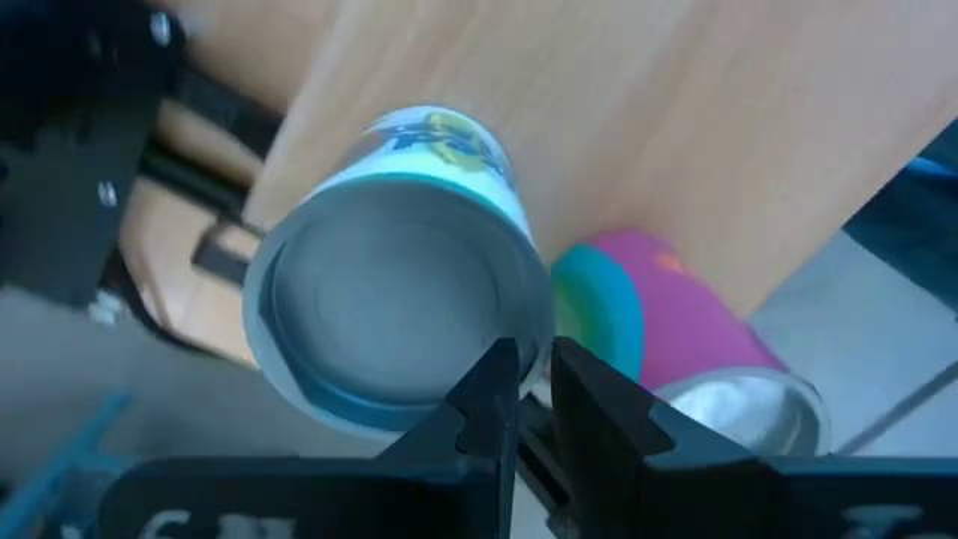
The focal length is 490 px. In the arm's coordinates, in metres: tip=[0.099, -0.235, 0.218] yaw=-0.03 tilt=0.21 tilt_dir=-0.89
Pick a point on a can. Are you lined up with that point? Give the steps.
Can: pixel (397, 276)
Where the gripper would land: (519, 334)
Gap right in the picture ~ -0.028 m
Gap up in the picture ~ 0.014 m
Picture right, in the arm's axes = (cos(yaw), sin(yaw)) = (cos(-0.03), sin(-0.03)) = (1.000, -0.030)
Picture up, in the arm's axes = (-sin(yaw), cos(yaw)) = (0.030, 1.000)
Move = gap right * picture right + gap up * picture up = -0.028 * (1.000, -0.030) + 0.014 * (0.030, 1.000) = (-0.028, 0.015) m
New position = tip + move = (0.099, -0.235) + (-0.028, 0.015) = (0.071, -0.220) m
Distance to move = sqrt((-0.028)**2 + 0.015**2) = 0.032 m
Lined up (within 0.02 m)? 0.032 >= 0.02, so no
